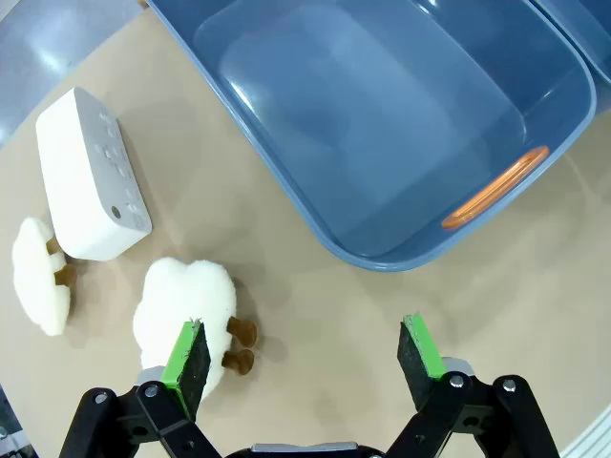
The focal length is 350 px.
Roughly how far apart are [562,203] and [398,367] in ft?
0.62

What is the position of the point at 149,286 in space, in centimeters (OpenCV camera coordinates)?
(-10.8, 3.7, 22.3)

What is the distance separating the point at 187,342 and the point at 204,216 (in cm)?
15.0

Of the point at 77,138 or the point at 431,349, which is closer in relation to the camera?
the point at 431,349

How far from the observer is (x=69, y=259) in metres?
0.27

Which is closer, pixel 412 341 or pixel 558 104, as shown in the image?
pixel 412 341

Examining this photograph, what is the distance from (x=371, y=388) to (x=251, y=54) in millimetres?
283

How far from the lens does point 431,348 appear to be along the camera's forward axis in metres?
0.11

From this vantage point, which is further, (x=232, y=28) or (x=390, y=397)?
(x=232, y=28)

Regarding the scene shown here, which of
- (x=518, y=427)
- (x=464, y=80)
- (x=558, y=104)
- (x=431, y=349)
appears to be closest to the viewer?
(x=518, y=427)

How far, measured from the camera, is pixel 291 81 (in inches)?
10.25

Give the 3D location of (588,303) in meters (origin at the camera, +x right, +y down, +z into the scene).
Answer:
(0.237, 0.058, 0.216)

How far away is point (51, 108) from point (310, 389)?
0.30m

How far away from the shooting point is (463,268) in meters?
0.23

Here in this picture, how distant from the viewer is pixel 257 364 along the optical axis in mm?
240

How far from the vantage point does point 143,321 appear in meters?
0.22

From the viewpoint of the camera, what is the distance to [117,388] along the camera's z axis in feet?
0.81

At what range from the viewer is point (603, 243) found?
220 mm

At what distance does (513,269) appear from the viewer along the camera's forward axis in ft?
0.75

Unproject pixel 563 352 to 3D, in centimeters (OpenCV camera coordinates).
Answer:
(21.0, 9.6, 21.4)

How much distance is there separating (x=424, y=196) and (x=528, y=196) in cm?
9.0

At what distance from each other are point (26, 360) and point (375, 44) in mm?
457

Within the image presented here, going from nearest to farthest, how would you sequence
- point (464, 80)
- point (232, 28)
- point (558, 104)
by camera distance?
point (558, 104) < point (464, 80) < point (232, 28)
